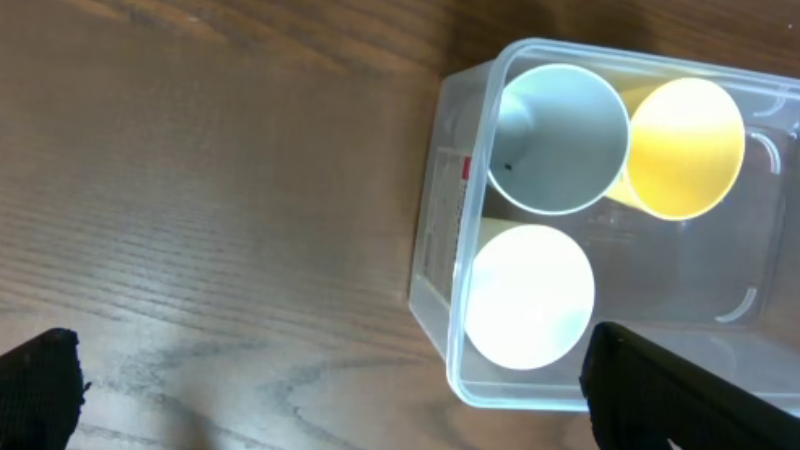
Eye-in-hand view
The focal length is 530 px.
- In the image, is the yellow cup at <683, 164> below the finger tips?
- No.
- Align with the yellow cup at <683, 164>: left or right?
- Right.
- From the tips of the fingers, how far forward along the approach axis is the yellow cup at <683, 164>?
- 20.5 cm.
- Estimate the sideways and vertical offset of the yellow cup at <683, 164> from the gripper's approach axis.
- Right by 21.1 cm, down by 6.1 cm.
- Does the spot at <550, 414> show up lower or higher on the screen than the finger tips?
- Lower.
